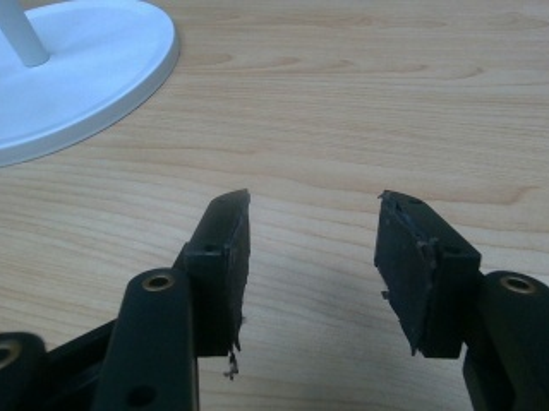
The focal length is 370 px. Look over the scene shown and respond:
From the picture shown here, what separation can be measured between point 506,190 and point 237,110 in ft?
0.50

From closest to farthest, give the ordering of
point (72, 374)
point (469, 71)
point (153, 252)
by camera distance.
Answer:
point (72, 374)
point (153, 252)
point (469, 71)

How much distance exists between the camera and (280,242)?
0.546ft

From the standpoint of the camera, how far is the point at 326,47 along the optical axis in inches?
10.46

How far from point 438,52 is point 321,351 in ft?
0.70

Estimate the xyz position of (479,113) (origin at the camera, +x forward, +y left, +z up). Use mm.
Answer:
(205, -114, 51)

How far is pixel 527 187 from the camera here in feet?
0.56

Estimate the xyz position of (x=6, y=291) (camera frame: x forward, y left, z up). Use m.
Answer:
(0.166, 0.119, -0.039)

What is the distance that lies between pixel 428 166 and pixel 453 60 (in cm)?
10.0

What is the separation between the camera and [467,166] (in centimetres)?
18.2

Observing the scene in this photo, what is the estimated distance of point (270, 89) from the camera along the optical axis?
240 millimetres

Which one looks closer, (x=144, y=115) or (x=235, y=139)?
(x=235, y=139)

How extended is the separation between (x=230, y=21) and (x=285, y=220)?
21.3 centimetres

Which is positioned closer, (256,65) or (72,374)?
(72,374)

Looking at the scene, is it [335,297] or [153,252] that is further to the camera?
[153,252]

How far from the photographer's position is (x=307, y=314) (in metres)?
0.14

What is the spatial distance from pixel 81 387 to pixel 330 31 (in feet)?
0.92

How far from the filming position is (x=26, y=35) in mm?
263

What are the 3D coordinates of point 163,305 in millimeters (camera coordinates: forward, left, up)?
(64, 19, -17)

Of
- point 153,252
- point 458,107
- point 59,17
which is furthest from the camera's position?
point 59,17

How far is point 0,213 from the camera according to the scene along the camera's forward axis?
0.647 ft

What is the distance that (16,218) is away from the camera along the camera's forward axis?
0.19 metres
